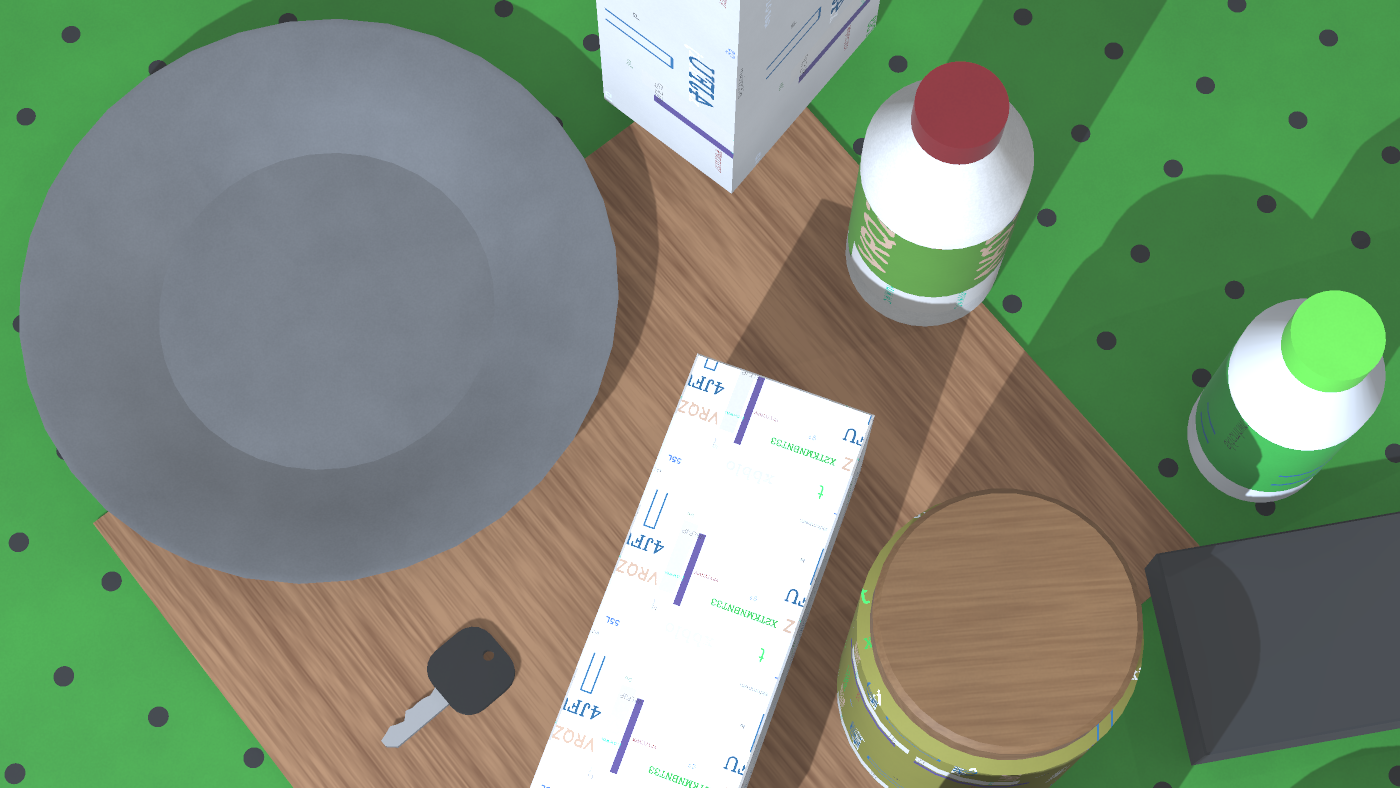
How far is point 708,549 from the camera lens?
77.3 cm

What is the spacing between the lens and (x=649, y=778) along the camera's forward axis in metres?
0.75

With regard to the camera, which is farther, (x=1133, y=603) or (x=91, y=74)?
(x=91, y=74)

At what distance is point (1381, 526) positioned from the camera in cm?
82.4

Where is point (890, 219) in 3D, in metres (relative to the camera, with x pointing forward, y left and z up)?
(0.789, -0.063, 0.058)

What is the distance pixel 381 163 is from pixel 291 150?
0.03 meters

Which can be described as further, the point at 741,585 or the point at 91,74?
the point at 91,74

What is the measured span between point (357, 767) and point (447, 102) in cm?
24.5

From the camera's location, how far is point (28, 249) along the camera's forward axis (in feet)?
2.80

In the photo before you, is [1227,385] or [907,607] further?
[1227,385]

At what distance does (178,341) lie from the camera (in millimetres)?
863

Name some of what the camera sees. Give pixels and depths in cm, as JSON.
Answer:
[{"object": "key", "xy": [458, 681], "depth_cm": 82.8}]

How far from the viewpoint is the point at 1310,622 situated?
2.669 feet

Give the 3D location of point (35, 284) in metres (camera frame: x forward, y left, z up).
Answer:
(0.851, 0.237, 0.039)

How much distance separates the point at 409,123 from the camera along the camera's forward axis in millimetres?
883

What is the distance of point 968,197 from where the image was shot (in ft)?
2.53

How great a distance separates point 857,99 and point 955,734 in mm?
293

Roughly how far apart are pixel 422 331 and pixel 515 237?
1.90 inches
